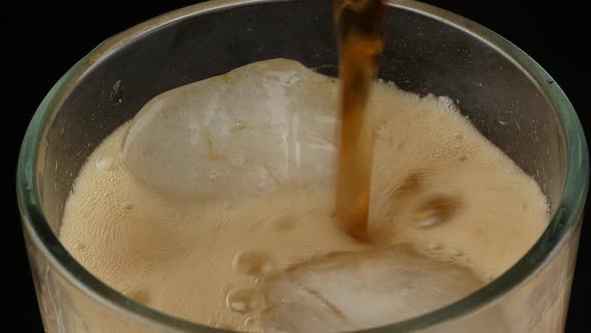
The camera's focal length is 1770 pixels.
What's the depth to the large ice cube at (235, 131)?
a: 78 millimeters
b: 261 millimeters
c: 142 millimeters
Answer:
b
